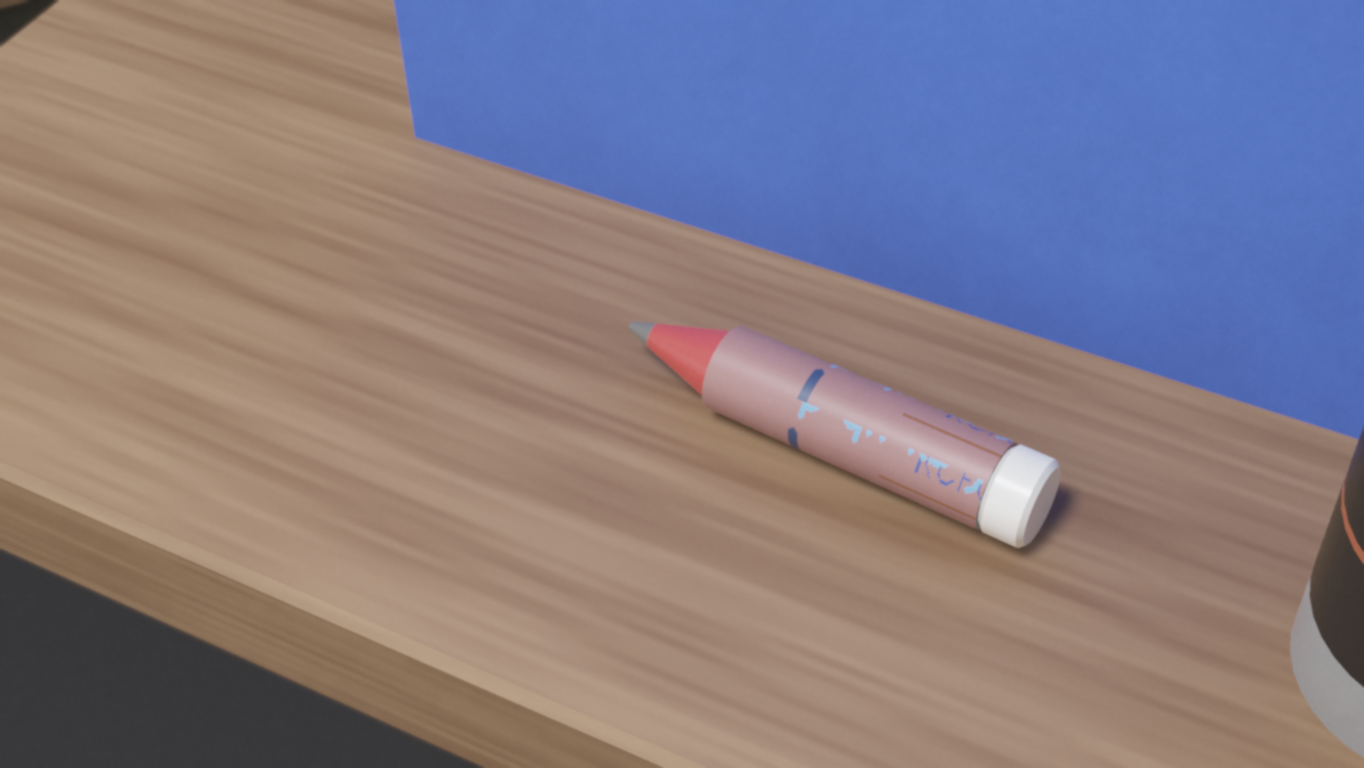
Find the distance between the surface at (616,726) and the camera.
[A] 12.0 in [B] 19.5 in
A
Tell me the distance from the camera to the marker at (863,427).
[A] 13.0 in [B] 20.5 in [C] 32.4 in
A
Compute the depth of the surface at (1178,137) in camera coordinates.
[A] 7.3 in [B] 12.6 in
B
Between the marker at (863,427) and the surface at (1178,137), how far is it?
[A] 0.3 in [B] 2.9 in [C] 1.3 in [D] 0.6 in
B
Nearer to camera: the surface at (1041,205), or the surface at (314,711)?
[A] the surface at (1041,205) [B] the surface at (314,711)
A
Checking: how far is the surface at (1267,695) from my camera right now?
[A] 18.9 in [B] 4.9 in [C] 12.1 in [D] 7.7 in
C
How far from the camera would you say the surface at (789,364) is?
[A] 13.3 in [B] 8.6 in
A
depth of the surface at (964,739)
[A] 7.8 in [B] 11.9 in [C] 5.2 in [D] 3.4 in
B
